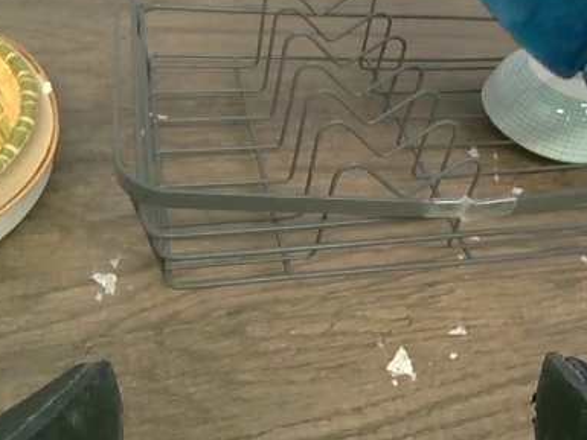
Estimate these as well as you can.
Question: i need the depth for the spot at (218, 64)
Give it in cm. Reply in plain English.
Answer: Looks like 46.8 cm.

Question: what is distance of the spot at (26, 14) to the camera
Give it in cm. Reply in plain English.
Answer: Estimated at 47.4 cm.

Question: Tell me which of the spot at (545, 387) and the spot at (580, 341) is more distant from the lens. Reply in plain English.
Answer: The spot at (580, 341).

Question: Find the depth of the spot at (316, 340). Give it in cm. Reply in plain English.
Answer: I'd say 32.3 cm.

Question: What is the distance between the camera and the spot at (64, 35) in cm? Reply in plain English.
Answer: Around 46.4 cm.

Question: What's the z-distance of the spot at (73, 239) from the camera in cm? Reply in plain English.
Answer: That's 34.3 cm.

